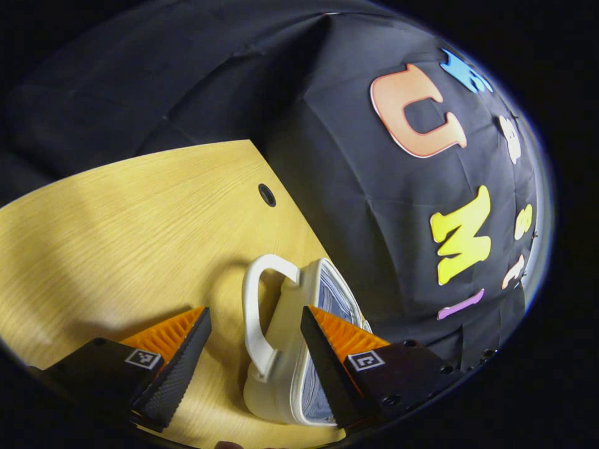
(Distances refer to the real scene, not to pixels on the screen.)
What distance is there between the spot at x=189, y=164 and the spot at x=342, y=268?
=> approximately 0.525 m
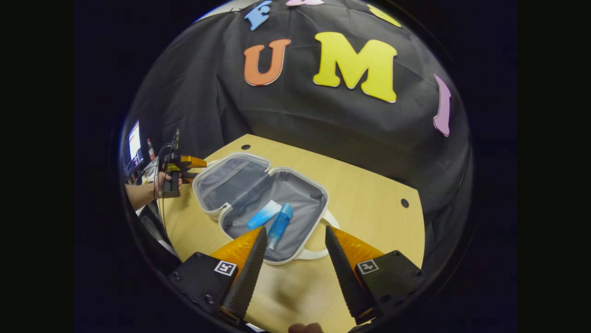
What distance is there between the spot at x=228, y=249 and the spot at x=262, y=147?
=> approximately 0.690 m
